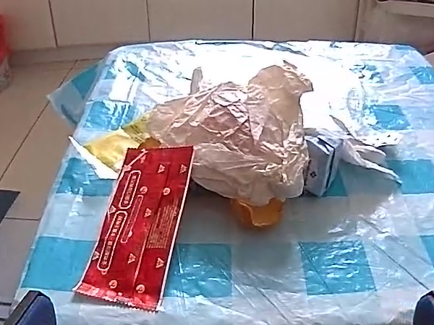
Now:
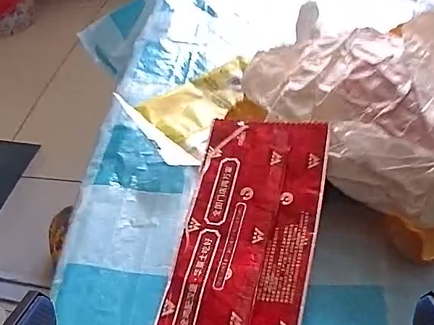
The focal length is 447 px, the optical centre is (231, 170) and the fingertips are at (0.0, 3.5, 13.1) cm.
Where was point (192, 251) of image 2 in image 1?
[110, 224]
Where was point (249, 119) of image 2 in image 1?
[149, 147]
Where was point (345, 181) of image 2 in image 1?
[203, 179]
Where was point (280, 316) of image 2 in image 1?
[158, 255]
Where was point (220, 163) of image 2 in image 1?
[129, 174]
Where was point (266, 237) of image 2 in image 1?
[153, 213]
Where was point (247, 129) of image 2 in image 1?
[146, 153]
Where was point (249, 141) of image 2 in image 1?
[147, 160]
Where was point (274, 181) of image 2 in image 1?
[159, 182]
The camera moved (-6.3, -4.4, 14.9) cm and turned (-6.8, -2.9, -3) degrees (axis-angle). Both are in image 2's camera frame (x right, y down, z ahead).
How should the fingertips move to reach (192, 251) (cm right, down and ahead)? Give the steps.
Match in image 1: (110, 224)
Lens distortion: small
Corrected for the turn = (110, 224) rotated by (6.8, 2.9, 3) degrees = (133, 165)
Shift in y = 165 − 251 = -86 px
Pixels from centre = 165 − 170 = -5 px
Depth = (focal length × move down − pixels from centre × move ahead) ÷ shift = (447 × (-4.4) − (-5) × 14.9) ÷ (-86) = (-1966.8 − (-74.5)) ÷ (-86) = -1892.3 ÷ (-86) = 22.0 cm
Right of the camera = (x − centre x) × depth ÷ focal length = (192 − 231) × 22.0 ÷ 447 = -1.9 cm
Down from the camera = (y − centre y) × depth ÷ focal length = (251 − 170) × 22.0 ÷ 447 = 4.0 cm
Offset = (right, down, depth) − fingertips = (-1.9, 4.0, 22.0) − (0.0, 3.5, 13.1) = (-1.9, 0.5, 8.9) cm
Between the fingers? no
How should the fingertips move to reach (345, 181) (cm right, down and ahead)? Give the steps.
Match in image 1: (203, 179)
Lens distortion: small
Corrected for the turn = (203, 179) rotated by (6.8, 2.9, 3) degrees = (227, 125)
Shift in x = 227 − 345 = -118 px
Pixels from centre = 227 − 231 = -4 px
Depth = (focal length × move right − pixels from centre × move ahead) ÷ shift = (447 × (-6.3) − (-4) × 14.9) ÷ (-118) = (-2816.1 − (-59.6)) ÷ (-118) = -2756.5 ÷ (-118) = 23.4 cm
Right of the camera = (x − centre x) × depth ÷ focal length = (345 − 231) × 23.4 ÷ 447 = 6.0 cm
Down from the camera = (y − centre y) × depth ÷ focal length = (181 − 170) × 23.4 ÷ 447 = 0.6 cm
Offset = (right, down, depth) − fingertips = (6.0, 0.6, 23.4) − (0.0, 3.5, 13.1) = (6.0, -2.9, 10.3) cm
Between the fingers? no
